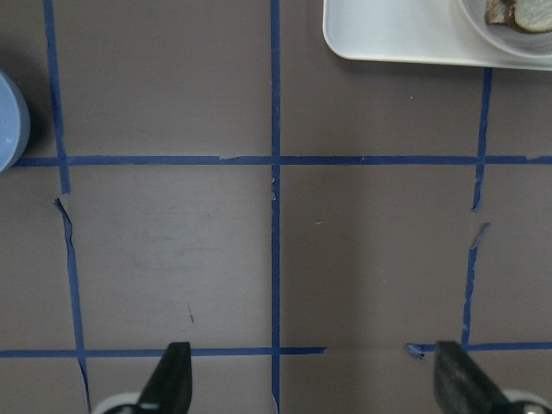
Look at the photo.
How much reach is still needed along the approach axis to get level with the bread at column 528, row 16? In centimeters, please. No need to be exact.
about 28 cm
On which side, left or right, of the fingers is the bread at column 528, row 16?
right
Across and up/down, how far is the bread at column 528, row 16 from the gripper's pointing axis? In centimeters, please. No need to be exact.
24 cm to the right / 22 cm up
